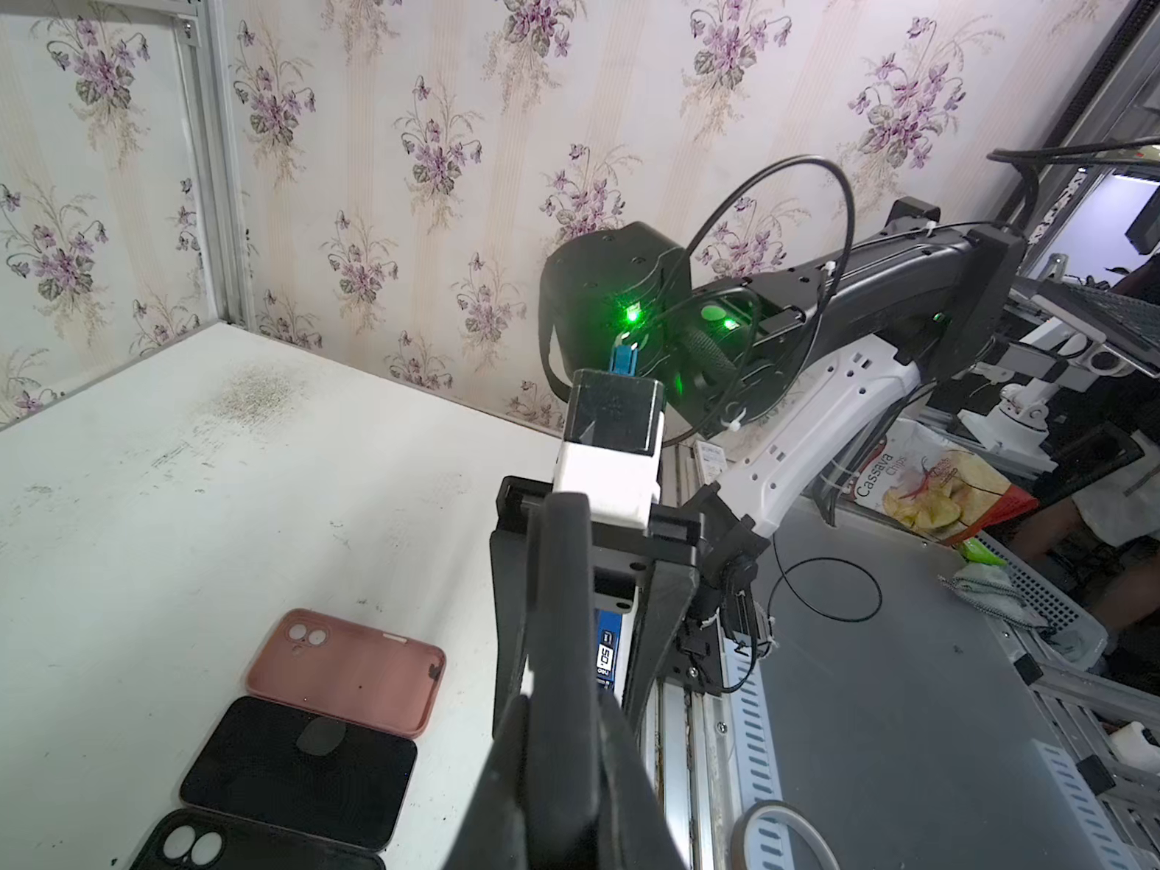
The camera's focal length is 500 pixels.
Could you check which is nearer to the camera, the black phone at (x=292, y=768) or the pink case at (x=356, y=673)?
black phone
